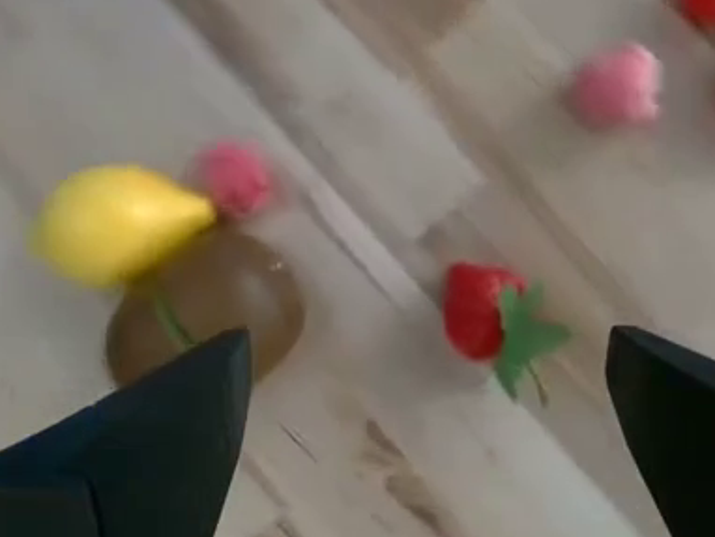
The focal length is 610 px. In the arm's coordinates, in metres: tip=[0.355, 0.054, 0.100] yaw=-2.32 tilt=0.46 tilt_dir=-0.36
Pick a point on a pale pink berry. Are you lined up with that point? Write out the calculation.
Pale pink berry: at (236, 176)
Where the gripper would land: (460, 324)
Gap right in the image: about -0.075 m
Gap up in the image: about 0.050 m
Image right, in the arm's axes = (cos(yaw), sin(yaw)) = (cos(-2.32), sin(-2.32)) = (-0.681, -0.732)
Image up, in the arm's axes = (-sin(yaw), cos(yaw)) = (0.732, -0.681)
Move = gap right * image right + gap up * image up = -0.075 * (-0.681, -0.732) + 0.050 * (0.732, -0.681) = (0.088, 0.021) m
New position = tip + move = (0.355, 0.054) + (0.088, 0.021) = (0.443, 0.075) m
Length of the move = sqrt(0.088^2 + 0.021^2) = 0.090 m
Lined up (within 0.02 m)? 0.090 >= 0.02, so no
